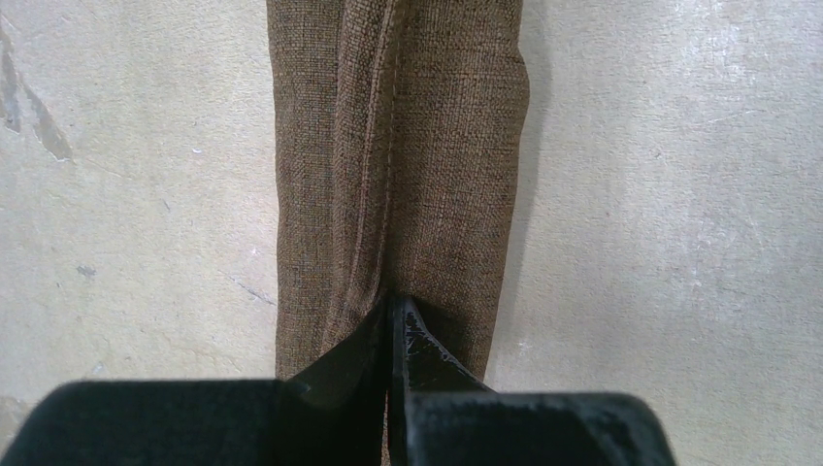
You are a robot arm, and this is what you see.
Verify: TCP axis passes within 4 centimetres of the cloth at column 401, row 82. Nope.
